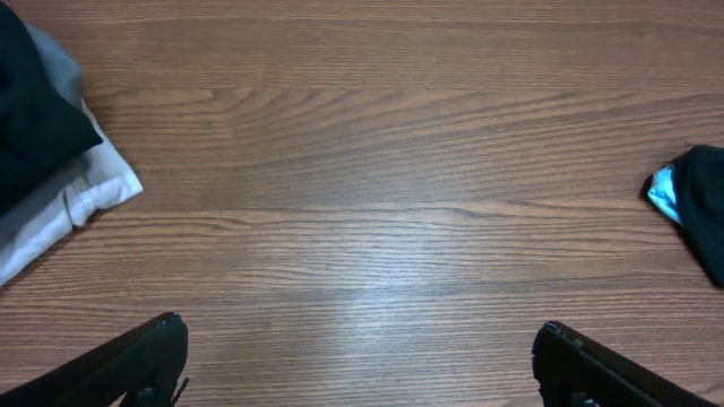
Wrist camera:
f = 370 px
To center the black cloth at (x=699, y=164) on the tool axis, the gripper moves 31.0cm right and 4.2cm down.
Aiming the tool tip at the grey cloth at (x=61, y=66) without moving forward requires 22.0cm left and 4.6cm up.
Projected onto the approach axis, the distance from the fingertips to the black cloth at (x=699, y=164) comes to 24.7cm.
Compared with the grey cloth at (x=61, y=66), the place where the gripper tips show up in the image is lower.
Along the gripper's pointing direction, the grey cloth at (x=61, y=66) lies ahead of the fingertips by 21.2cm.
